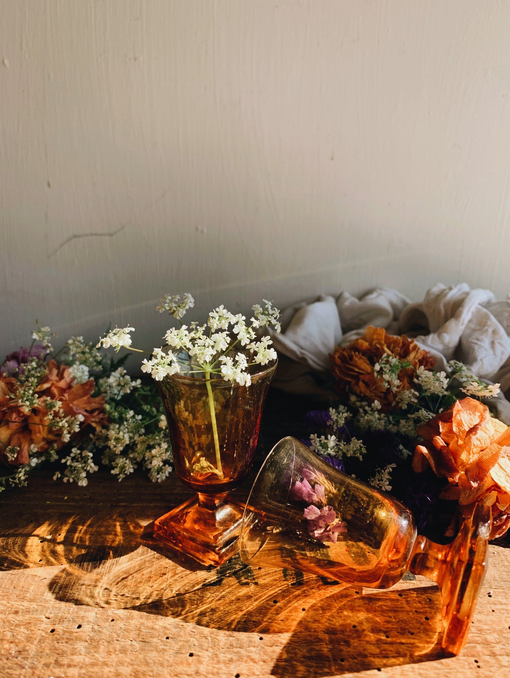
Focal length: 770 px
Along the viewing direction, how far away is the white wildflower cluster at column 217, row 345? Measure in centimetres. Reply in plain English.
Measured from the camera, the white wildflower cluster at column 217, row 345 is 37.3 cm away.

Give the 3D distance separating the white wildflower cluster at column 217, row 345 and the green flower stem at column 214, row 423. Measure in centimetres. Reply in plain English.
Measured point to point, the white wildflower cluster at column 217, row 345 and the green flower stem at column 214, row 423 are 4.0 cm apart.

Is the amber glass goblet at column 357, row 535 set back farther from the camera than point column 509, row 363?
no

